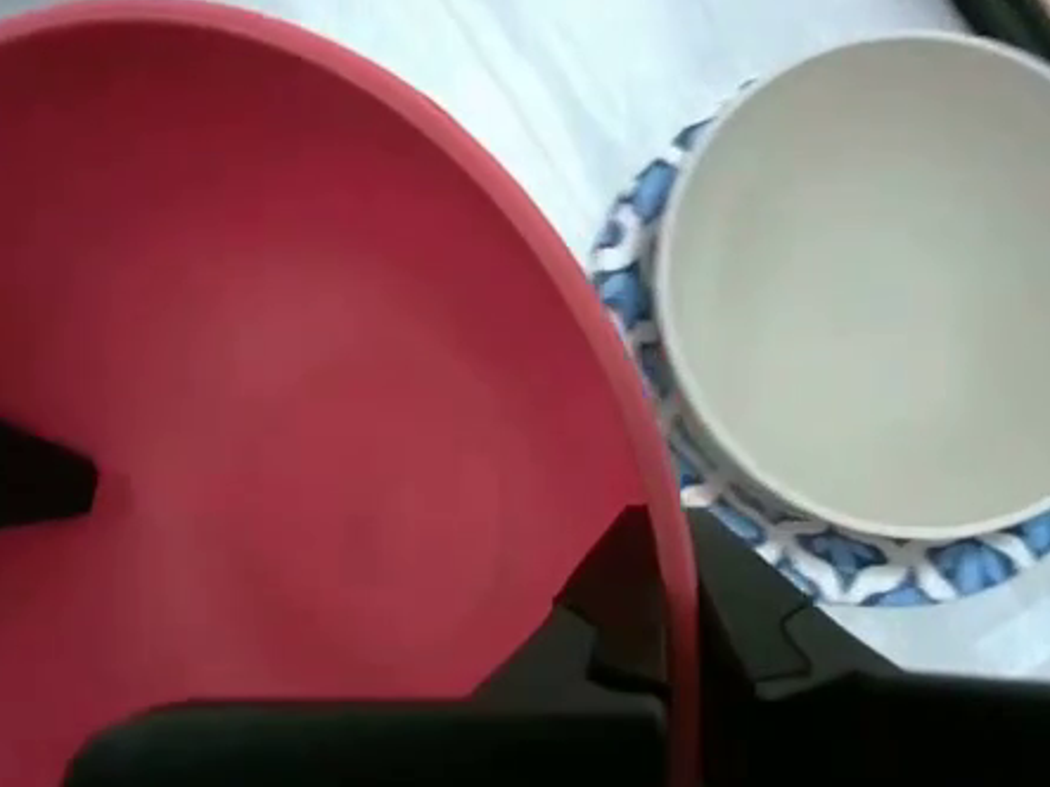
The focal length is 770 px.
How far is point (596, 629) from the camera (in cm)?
6.9
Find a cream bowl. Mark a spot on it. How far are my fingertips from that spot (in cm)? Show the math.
Where the fingertips would meet: pixel (649, 547), depth ≈ 10.9 cm
Cream bowl: pixel (911, 276), depth ≈ 29.2 cm
Forward = object depth − fingertip depth = 29.2 − 10.9 = 18.3 cm
Right of the fingertips ≈ 11.8 cm
Down from the fingertips ≈ -7.2 cm
Total distance = √(forward² + right² + down²) = √(18.3² + 11.8² + (-7.2)²) = 22.9 cm
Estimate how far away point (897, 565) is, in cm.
24.6
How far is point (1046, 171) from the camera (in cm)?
24.2
